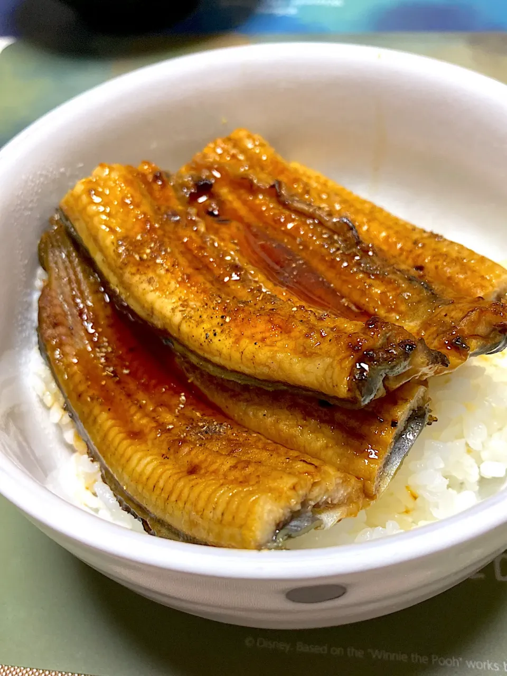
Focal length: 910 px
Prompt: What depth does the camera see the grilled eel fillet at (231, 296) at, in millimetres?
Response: 224 mm.

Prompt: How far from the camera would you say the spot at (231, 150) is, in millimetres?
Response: 278 mm.

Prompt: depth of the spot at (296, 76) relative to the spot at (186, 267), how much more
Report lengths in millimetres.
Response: 65 mm.

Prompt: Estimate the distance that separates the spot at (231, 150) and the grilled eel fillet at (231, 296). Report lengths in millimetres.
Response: 72 mm.

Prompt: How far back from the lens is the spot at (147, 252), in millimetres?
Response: 232 mm.

